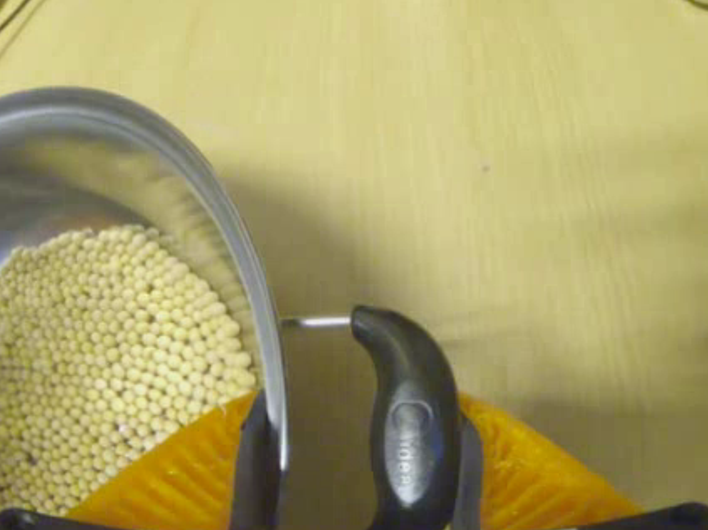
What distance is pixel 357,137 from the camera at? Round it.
0.29 meters
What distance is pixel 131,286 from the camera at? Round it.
0.21 meters
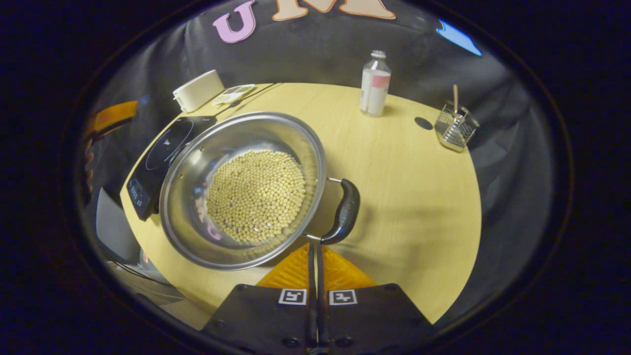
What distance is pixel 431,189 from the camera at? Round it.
0.23 meters
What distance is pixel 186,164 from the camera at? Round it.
0.22 meters
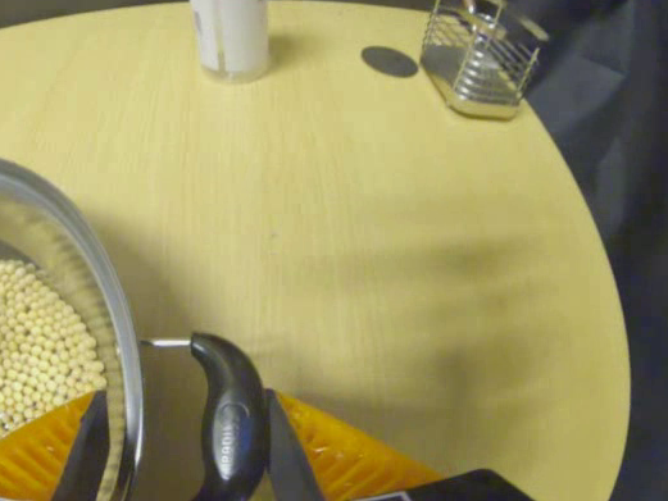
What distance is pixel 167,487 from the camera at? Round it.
0.16 meters
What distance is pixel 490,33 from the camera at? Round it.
0.28 meters
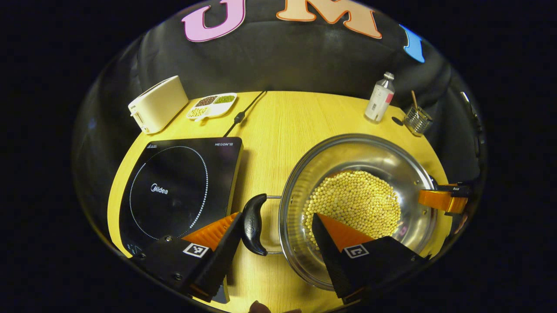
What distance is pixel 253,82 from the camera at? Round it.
0.43 meters
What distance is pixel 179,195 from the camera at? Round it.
0.16 meters
